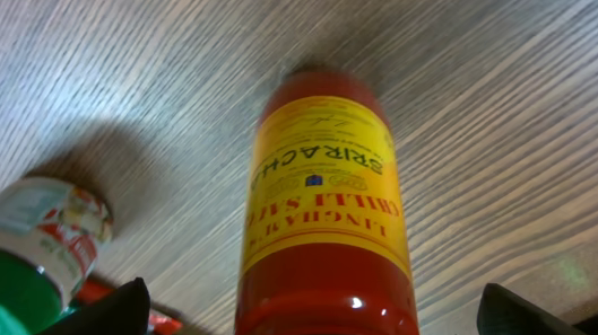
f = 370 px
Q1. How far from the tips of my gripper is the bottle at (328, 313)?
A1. about 1.6 centimeters

